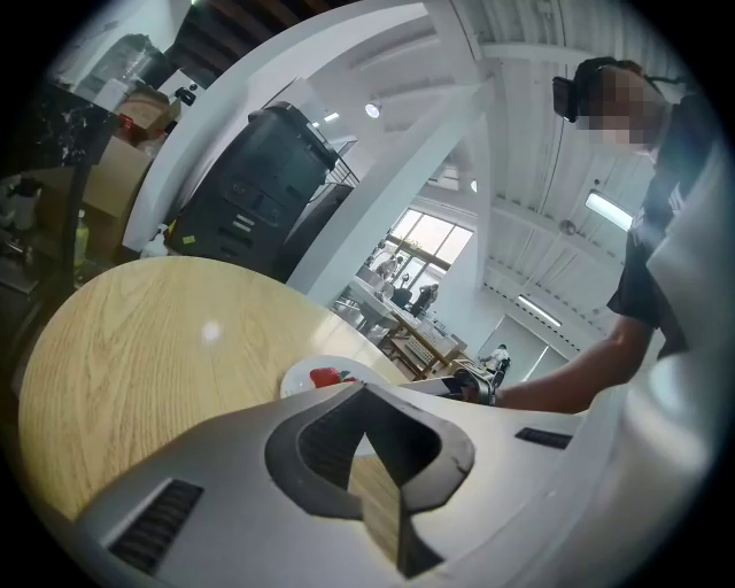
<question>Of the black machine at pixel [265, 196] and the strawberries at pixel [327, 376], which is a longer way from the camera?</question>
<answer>the black machine</answer>
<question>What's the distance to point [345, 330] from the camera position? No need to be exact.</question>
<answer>446 millimeters</answer>
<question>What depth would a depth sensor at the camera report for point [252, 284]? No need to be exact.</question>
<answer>305 millimeters</answer>
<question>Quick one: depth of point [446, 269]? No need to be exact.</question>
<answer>4703 millimeters</answer>
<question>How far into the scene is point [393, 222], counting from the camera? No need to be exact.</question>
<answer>905 millimeters</answer>
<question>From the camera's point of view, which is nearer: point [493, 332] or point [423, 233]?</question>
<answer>point [493, 332]</answer>
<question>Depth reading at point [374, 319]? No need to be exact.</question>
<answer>850 millimeters</answer>
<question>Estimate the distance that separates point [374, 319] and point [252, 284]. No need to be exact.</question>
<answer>623 millimeters</answer>
